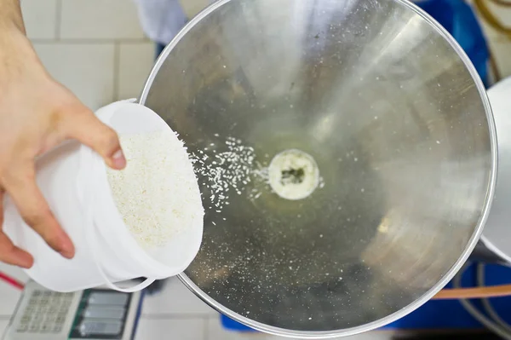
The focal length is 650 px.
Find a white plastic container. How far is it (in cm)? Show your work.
Location: (96, 218)
Endpoints: (96, 112), (101, 285)
Apparent size = sqrt((101 - 96)**2 + (285 - 112)**2) = 173 px
Physical size ~ 16.0 cm
Distance from the camera = focal length * physical size / apparent size = 650 * 16.0 / 173 = 60.1 cm
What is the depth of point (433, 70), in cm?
79.5
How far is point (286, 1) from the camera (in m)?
0.790
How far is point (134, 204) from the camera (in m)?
0.663
